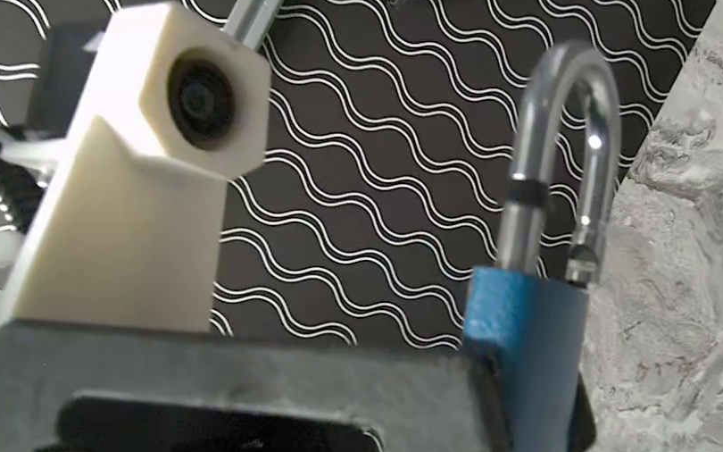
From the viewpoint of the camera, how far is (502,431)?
0.235ft

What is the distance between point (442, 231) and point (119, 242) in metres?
0.521

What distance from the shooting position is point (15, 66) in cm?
57.7

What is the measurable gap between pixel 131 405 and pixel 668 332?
16.96 inches

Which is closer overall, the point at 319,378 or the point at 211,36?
the point at 319,378

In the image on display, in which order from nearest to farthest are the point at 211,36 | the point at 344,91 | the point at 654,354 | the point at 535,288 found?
the point at 535,288 → the point at 211,36 → the point at 654,354 → the point at 344,91

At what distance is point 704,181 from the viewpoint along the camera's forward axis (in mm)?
468

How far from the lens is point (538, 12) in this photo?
2.084ft

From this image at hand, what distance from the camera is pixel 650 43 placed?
0.653 m

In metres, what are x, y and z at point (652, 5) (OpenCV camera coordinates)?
(0.336, -0.238, 0.649)

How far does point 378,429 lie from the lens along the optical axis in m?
0.078

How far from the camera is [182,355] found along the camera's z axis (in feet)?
0.305

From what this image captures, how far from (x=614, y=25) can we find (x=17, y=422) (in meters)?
0.686

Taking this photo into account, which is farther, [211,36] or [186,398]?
[211,36]

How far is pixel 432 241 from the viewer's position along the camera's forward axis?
649 mm

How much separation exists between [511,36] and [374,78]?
6.05 inches

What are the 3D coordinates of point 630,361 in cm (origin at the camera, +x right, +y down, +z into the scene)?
(22.2, 10.4, 45.4)

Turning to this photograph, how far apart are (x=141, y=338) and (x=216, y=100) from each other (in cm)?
7.2

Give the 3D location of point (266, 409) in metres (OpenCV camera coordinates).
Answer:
(-0.012, 0.024, 0.086)

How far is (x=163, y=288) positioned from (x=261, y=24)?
0.461m

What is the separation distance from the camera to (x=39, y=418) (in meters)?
0.097

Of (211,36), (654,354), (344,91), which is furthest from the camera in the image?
(344,91)
